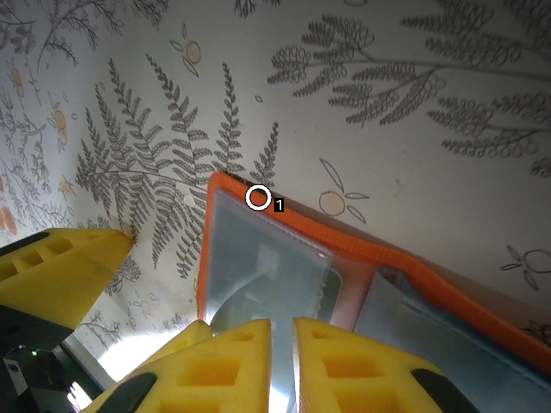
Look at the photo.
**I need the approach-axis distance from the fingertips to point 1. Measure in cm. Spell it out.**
four centimetres

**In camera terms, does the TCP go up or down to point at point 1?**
up

